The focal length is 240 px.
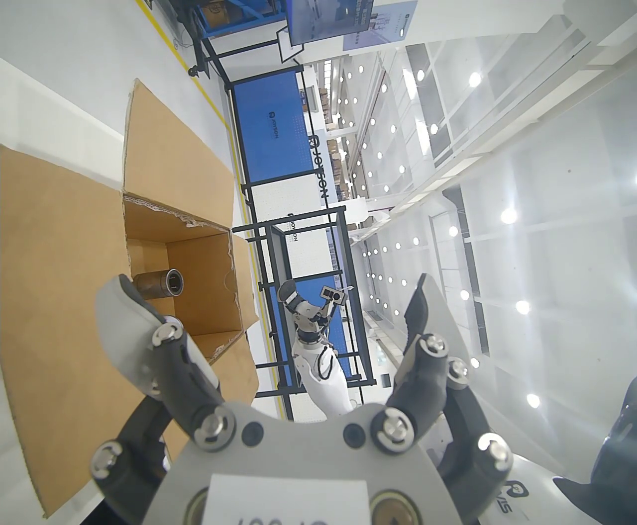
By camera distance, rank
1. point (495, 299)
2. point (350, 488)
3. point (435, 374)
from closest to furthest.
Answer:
point (350, 488) → point (435, 374) → point (495, 299)

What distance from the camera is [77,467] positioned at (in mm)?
136

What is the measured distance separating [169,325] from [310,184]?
133.82 inches

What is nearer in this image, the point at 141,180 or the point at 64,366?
the point at 64,366

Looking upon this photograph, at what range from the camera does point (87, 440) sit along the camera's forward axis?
0.15 m

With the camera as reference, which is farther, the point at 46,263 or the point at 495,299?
the point at 495,299

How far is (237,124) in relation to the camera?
130.65 inches

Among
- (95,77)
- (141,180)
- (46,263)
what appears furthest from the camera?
(95,77)

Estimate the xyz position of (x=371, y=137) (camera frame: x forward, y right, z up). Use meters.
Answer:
(5.599, 1.612, 3.077)

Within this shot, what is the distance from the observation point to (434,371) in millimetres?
69

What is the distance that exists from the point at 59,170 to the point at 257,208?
10.773ft

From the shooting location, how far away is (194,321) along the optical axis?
0.53m

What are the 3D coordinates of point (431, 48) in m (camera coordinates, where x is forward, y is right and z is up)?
(3.706, 2.123, 3.636)

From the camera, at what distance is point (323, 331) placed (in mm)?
580

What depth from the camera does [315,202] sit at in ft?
10.71

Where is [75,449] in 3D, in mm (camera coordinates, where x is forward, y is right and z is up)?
(138, -149, -118)

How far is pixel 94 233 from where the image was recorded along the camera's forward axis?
0.19 meters

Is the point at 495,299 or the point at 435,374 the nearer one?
the point at 435,374

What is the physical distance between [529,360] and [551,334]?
61.2 cm

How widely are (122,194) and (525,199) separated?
4.92 meters

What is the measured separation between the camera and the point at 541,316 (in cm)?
341.1

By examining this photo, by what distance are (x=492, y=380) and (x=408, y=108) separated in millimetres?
5336

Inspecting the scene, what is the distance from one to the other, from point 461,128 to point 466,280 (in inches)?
107.39
